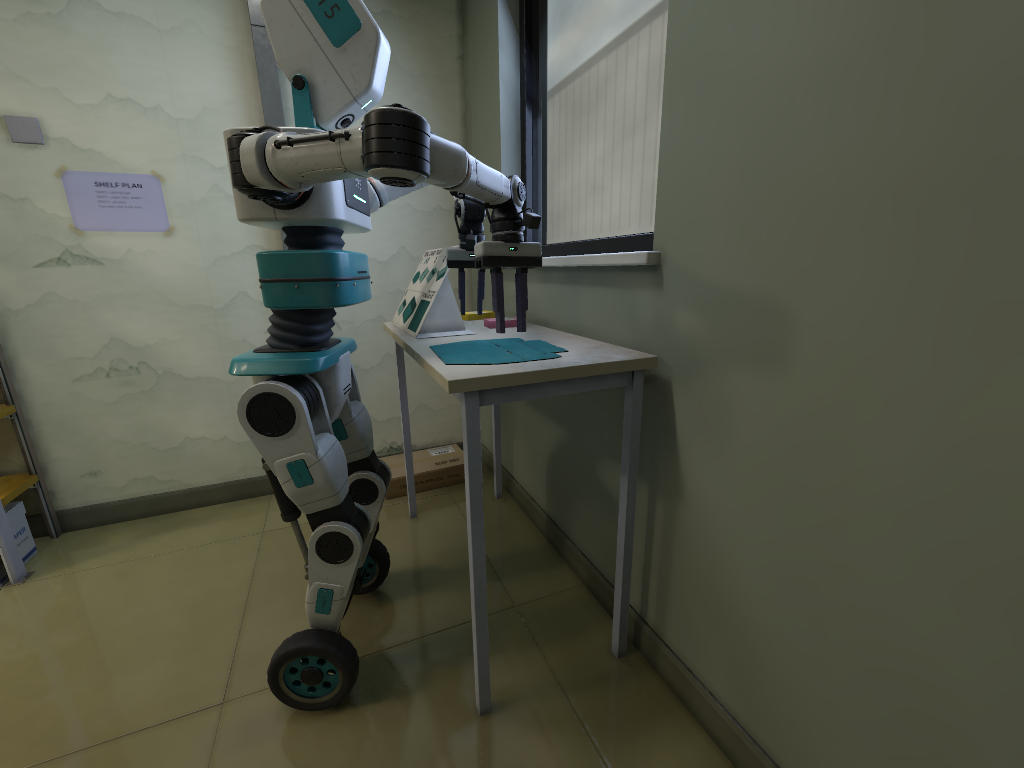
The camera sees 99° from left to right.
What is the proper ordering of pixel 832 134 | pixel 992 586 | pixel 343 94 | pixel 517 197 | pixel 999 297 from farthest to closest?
pixel 343 94 → pixel 517 197 → pixel 832 134 → pixel 992 586 → pixel 999 297

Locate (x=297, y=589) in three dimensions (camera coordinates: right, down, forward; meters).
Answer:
(-0.733, 0.702, 1.485)

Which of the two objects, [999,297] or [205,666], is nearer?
[999,297]

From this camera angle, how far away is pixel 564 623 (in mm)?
1324

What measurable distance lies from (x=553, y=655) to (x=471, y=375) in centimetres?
88.4

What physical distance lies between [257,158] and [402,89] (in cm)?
161.7

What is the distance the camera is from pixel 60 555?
1.686 m

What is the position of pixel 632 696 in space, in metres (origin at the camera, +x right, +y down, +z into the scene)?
(0.304, 0.788, 1.096)

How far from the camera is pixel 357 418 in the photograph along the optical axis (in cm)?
119.8

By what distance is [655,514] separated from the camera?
1.109 metres

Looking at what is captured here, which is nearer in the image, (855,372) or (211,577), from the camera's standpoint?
(855,372)

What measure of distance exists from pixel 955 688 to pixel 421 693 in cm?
105.5

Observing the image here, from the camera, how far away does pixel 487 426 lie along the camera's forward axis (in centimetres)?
231.7

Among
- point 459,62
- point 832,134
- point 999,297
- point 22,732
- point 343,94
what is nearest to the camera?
point 999,297

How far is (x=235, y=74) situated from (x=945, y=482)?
241.8 centimetres

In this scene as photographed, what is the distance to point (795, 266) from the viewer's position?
2.320 feet

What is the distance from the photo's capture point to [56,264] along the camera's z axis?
5.378 feet

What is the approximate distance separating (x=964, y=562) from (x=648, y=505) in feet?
2.051

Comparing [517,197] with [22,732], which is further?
[22,732]

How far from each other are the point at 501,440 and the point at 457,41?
73.13 inches

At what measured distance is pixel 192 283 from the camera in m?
1.814

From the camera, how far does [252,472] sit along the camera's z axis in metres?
2.075

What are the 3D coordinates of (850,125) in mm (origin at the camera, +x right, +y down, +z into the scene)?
(477, -364, 613)
